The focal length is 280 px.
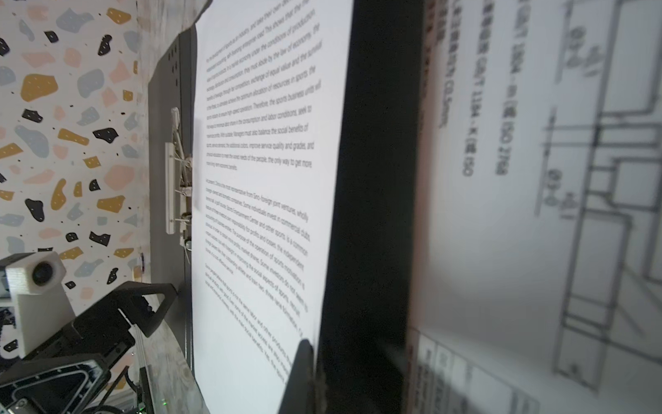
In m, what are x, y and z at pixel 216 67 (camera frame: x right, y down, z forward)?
(-0.080, -0.091, 0.185)

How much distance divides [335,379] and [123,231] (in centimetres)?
77.6

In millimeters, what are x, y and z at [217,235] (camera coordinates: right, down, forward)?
(-81, 19, 194)

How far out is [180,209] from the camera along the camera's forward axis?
0.795 ft

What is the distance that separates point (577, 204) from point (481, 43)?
38mm

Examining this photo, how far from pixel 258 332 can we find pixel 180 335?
20.2 centimetres

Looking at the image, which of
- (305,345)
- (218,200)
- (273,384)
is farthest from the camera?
(218,200)

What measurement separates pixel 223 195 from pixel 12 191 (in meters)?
0.654

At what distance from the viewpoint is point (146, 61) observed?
17.06 inches

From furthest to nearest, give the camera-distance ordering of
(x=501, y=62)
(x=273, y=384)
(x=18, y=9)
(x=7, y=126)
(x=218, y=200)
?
(x=7, y=126) > (x=18, y=9) > (x=218, y=200) > (x=273, y=384) > (x=501, y=62)

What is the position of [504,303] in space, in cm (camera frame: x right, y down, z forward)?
(3.8, 2.0, 6.5)

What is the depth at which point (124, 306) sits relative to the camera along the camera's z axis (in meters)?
0.312

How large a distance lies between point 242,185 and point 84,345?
0.270 m

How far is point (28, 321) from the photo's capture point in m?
0.242

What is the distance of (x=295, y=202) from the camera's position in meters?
0.114

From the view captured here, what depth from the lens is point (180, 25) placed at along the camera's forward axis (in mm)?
262

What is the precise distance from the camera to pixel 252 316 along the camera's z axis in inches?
6.12

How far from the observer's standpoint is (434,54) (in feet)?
0.236

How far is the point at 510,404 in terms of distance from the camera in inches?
2.58

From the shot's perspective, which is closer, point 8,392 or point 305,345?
point 305,345

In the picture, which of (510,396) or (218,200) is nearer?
(510,396)

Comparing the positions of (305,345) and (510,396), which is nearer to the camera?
(510,396)

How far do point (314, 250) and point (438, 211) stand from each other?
4.9 cm
